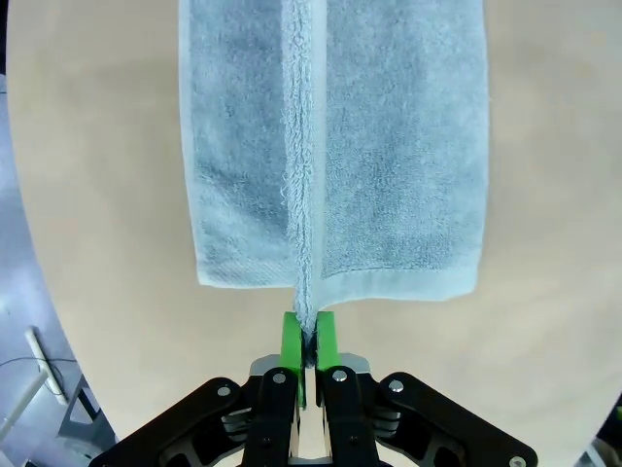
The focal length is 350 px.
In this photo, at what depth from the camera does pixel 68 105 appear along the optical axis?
0.581ft

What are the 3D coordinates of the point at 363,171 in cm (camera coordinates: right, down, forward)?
(3.0, -3.7, 18.8)

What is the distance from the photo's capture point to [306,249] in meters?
0.145

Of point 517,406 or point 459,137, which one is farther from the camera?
point 517,406

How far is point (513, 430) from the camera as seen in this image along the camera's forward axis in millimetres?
293

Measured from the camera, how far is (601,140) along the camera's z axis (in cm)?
18.6

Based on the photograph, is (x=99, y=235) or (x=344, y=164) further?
(x=99, y=235)

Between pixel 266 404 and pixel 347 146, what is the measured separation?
0.136 m

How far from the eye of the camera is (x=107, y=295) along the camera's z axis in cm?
22.5

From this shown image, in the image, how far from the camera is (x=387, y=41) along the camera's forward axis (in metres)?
0.163

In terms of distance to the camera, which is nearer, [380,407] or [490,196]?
[380,407]

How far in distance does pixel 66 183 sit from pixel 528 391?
0.421 m

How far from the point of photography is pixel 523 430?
295 millimetres

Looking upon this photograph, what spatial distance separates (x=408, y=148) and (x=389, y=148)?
0.011 m

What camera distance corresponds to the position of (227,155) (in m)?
0.192

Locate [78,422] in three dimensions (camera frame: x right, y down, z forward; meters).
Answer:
(-0.948, 0.748, 1.088)

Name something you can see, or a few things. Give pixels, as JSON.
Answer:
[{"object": "towel", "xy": [330, 146]}]

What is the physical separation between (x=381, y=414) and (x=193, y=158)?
0.537 feet
